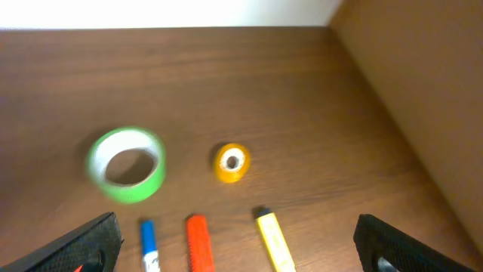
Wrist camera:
If the green tape roll near [128, 138] should be pushed toward the smaller amber tape roll near [232, 159], do the fingers go on its left or right side in the camera image?
Left.
If this photo were mirrored horizontally, which would appear on the right, the green tape roll near [128, 138] or the smaller amber tape roll near [232, 159]?
The green tape roll.
